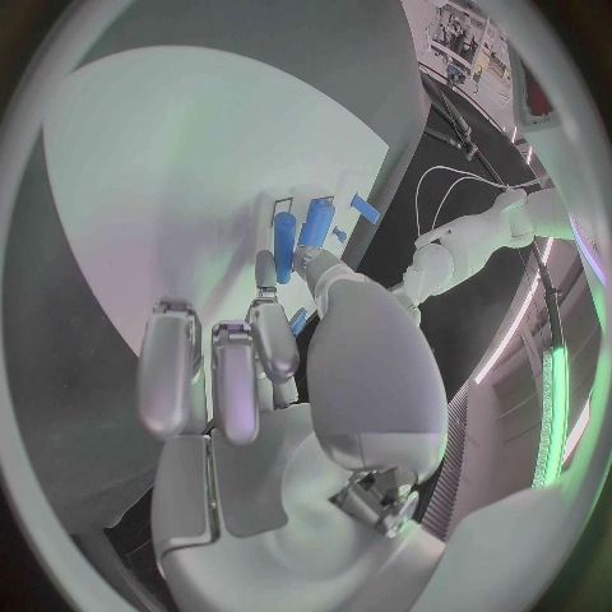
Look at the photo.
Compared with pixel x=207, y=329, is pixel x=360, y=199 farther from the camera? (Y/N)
Y
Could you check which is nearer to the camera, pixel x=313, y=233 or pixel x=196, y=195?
pixel x=196, y=195
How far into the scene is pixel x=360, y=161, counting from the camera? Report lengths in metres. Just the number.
0.187
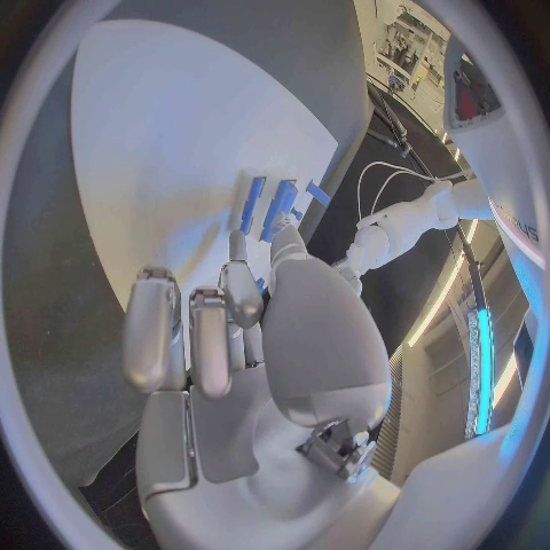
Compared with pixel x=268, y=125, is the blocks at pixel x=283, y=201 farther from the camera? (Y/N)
Y
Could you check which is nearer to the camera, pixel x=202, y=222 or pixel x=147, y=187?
pixel x=147, y=187
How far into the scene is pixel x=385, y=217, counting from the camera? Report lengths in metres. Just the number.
0.333
